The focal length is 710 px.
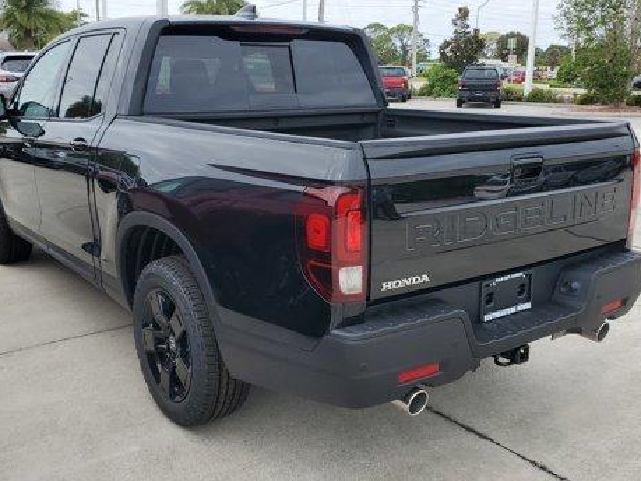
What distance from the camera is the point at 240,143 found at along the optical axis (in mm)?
2664

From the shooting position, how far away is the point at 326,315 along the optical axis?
237cm

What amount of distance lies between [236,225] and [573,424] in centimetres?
188

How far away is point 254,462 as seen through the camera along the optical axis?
2.98 metres

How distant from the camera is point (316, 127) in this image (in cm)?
420

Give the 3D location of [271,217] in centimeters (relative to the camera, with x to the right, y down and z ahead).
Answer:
(-17, -8, 246)

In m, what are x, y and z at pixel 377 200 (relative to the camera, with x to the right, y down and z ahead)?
(0.19, -0.13, 2.33)

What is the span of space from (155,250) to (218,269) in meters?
0.85

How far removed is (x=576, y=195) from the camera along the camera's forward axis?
2.98m

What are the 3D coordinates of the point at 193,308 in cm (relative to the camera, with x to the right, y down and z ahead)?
(-51, 27, 287)

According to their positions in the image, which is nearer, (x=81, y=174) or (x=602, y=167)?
(x=602, y=167)

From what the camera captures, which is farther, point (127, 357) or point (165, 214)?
point (127, 357)

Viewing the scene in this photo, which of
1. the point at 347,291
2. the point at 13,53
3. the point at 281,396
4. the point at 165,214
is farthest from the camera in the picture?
the point at 13,53

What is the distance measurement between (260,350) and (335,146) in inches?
31.8

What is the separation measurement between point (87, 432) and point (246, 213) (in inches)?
54.3

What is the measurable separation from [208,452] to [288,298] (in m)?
0.98

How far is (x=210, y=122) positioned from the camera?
12.4 ft

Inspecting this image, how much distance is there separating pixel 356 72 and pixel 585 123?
5.21ft

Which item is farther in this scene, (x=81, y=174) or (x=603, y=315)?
(x=81, y=174)

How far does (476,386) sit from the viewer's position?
12.2 feet

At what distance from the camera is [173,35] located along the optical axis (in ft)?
12.0

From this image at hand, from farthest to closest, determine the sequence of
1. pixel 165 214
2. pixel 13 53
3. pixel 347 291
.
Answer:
1. pixel 13 53
2. pixel 165 214
3. pixel 347 291

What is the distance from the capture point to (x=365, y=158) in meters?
2.30
